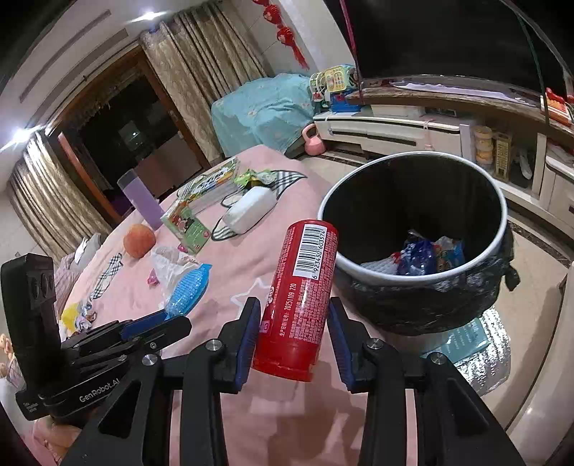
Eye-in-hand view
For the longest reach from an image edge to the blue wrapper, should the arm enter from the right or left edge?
right
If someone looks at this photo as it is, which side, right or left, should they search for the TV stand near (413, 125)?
right
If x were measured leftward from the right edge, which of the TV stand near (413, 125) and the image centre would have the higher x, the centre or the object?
the centre
